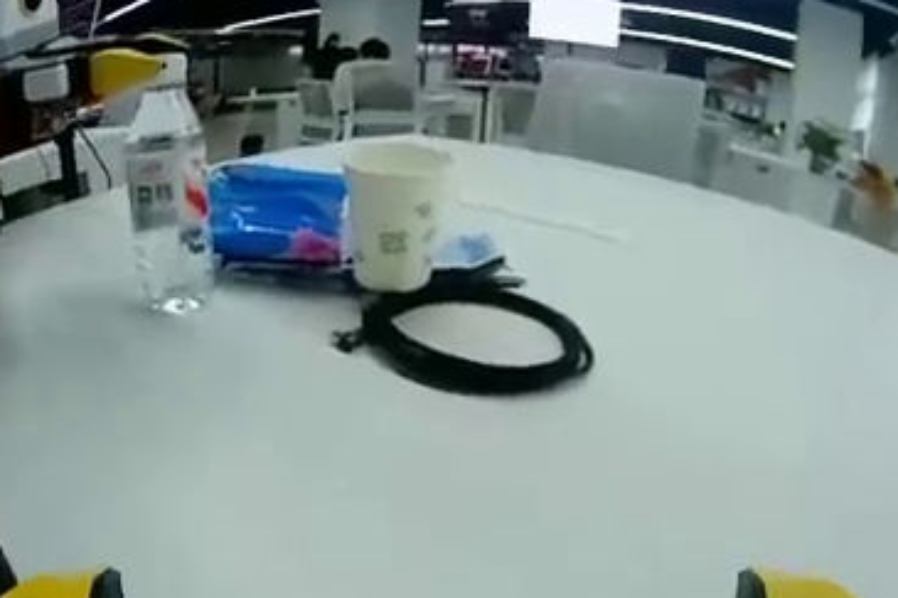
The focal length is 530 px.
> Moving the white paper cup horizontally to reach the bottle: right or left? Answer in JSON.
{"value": "left"}
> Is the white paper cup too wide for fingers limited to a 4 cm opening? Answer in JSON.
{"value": true}
